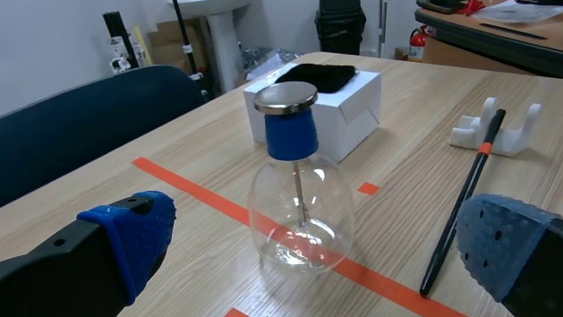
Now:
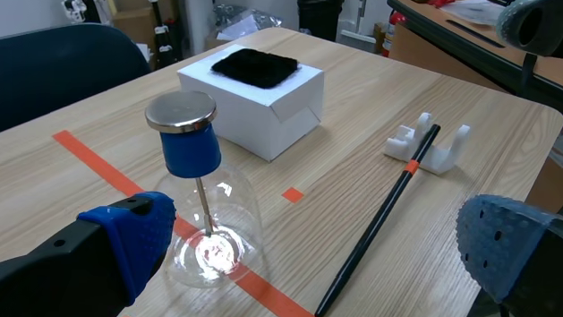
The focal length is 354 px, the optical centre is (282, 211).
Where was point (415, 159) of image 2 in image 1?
[488, 142]
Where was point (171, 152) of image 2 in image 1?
[273, 137]
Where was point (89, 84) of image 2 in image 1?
[154, 117]
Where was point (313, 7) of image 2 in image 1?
[335, 40]
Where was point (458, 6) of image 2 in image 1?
[490, 11]
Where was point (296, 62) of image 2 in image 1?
[354, 68]
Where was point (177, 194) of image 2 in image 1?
[281, 178]
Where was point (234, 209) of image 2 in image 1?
[334, 189]
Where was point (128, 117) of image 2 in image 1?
[196, 140]
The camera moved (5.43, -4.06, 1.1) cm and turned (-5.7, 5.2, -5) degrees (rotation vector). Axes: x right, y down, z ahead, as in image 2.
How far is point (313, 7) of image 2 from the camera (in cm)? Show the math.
In image 1: (335, 40)
Lens distortion: small
With the camera's turn undone = (335, 40) rotated by (5.7, -5.2, 5) degrees = (321, 1)
Disparity in x = 321 − 313 = 8 px, too small to triangulate
Depth ≈ 221.0 cm
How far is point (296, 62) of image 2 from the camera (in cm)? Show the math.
In image 1: (354, 68)
Lens distortion: small
With the camera's turn undone = (354, 68) rotated by (5.7, -5.2, 5) degrees = (338, 34)
Disparity in x = 338 − 296 = 42 px
Pixels from centre = 338 − 282 = 56 px
Depth = (focal length × move right − pixels from centre × move ahead) ÷ disparity = (354 × 5.43 − 56 × 1.1) ÷ 42 = (1922.22 − 61.6) ÷ 42 = 1860.62 ÷ 42 = 44.3 cm
